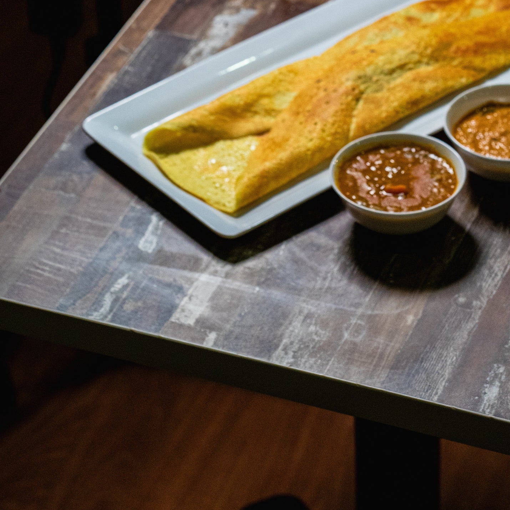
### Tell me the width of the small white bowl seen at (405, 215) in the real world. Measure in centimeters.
7.3 centimeters

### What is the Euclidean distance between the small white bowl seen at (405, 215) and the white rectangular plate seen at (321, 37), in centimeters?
21.1 centimeters

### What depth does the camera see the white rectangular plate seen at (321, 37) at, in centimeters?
121.2 centimeters

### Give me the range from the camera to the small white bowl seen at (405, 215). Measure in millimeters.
1034 millimeters

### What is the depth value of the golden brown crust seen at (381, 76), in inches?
45.2 inches

